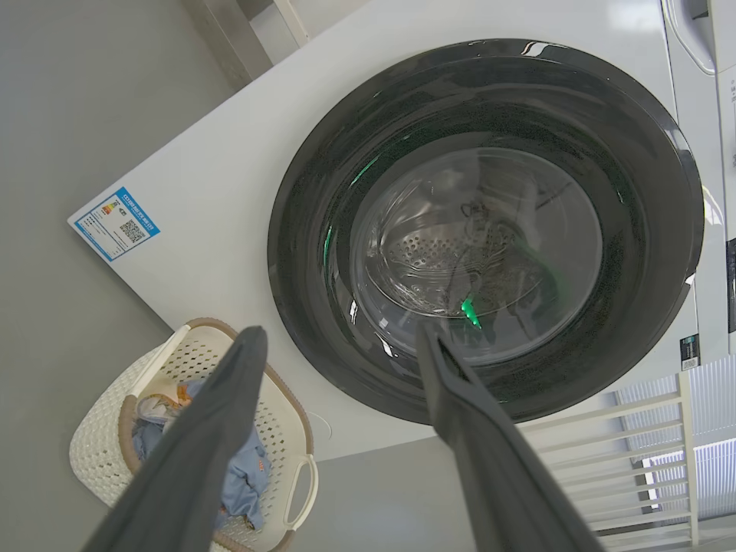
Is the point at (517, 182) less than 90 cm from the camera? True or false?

True

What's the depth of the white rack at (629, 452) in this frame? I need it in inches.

72.5 in

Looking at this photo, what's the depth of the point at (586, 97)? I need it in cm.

33.4 cm

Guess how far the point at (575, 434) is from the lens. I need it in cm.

177.7 cm

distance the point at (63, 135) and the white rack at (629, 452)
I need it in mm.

2384 mm

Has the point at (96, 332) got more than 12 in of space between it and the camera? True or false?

True

